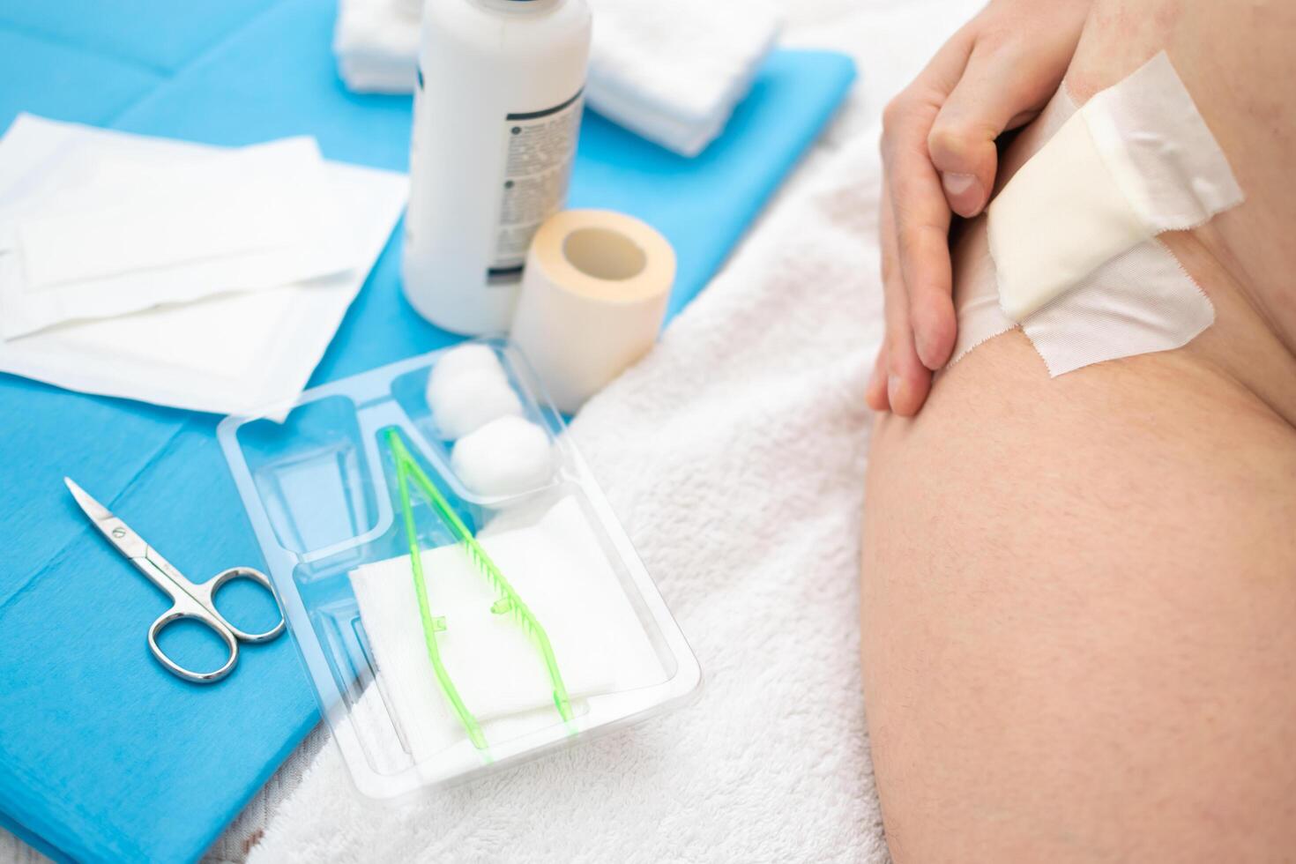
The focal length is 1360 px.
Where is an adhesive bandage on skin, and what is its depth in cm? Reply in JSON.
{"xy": [1097, 227], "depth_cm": 44.2}
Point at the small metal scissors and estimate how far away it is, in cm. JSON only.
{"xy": [178, 591], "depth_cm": 48.1}
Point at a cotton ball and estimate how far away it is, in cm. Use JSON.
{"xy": [503, 458], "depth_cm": 50.8}
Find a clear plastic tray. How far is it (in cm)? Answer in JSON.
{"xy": [474, 588], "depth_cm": 48.0}
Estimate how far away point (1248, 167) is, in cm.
42.6
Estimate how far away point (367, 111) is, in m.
0.698
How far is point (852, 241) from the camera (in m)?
0.665
